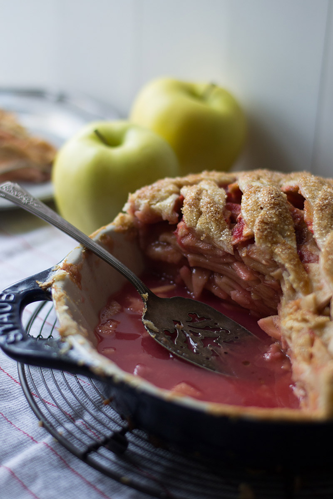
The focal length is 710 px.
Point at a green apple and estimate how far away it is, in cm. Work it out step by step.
Position in the image: (107, 170)
Opposite edges: (55, 203), (159, 136)
Span in the image = sqrt((159 - 55)^2 + (203 - 136)^2) = 124 px
True span: about 7.5 cm
Distance from the camera = focal length * true span / span in the image = 710 * 7.5 / 124 = 42.9 cm
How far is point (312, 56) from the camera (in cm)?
47.4
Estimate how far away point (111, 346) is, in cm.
32.7
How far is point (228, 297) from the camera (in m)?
0.35
